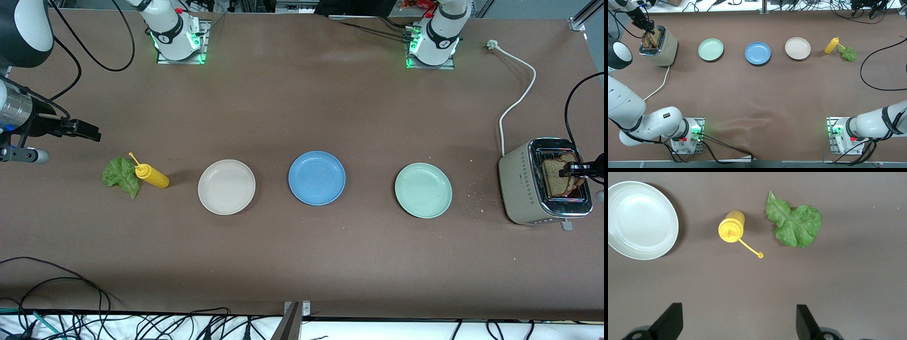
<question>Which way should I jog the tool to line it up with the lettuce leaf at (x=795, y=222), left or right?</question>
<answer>Right.</answer>
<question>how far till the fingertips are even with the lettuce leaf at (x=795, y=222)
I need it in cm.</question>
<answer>34.3 centimetres.</answer>
